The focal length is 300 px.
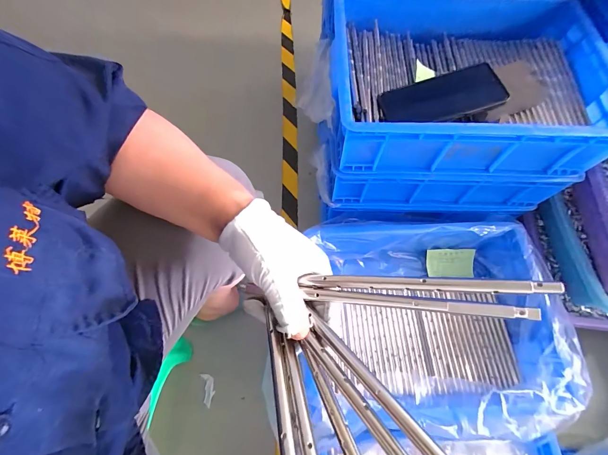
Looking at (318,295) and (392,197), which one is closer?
(318,295)

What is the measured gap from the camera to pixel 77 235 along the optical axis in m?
0.226

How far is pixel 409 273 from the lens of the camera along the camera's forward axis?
630 millimetres

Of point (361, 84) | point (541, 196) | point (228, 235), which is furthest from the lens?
point (541, 196)

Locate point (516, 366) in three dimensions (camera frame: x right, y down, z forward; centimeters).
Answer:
(37.8, 24.6, 53.3)

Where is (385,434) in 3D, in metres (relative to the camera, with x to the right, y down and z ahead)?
(0.047, 0.120, 0.174)

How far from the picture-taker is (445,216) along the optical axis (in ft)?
1.983

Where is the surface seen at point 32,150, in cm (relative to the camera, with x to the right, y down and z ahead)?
(-18.1, -5.1, 20.0)

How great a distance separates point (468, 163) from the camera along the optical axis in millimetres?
458

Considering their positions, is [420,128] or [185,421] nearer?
[420,128]

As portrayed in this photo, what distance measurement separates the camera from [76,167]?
0.242 metres

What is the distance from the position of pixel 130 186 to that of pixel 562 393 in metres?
0.621

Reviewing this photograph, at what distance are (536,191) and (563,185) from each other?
0.120ft

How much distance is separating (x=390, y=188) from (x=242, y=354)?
47.2cm

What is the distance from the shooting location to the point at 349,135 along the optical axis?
0.405 meters

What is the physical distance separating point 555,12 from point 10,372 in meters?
0.787

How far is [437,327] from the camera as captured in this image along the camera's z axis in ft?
1.885

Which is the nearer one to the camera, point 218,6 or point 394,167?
point 394,167

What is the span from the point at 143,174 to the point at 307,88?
1.461ft

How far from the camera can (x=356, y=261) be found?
634mm

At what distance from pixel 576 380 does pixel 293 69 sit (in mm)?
1075

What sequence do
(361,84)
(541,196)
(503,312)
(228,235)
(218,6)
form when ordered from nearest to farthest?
1. (503,312)
2. (228,235)
3. (361,84)
4. (541,196)
5. (218,6)

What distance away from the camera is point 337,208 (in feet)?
1.895
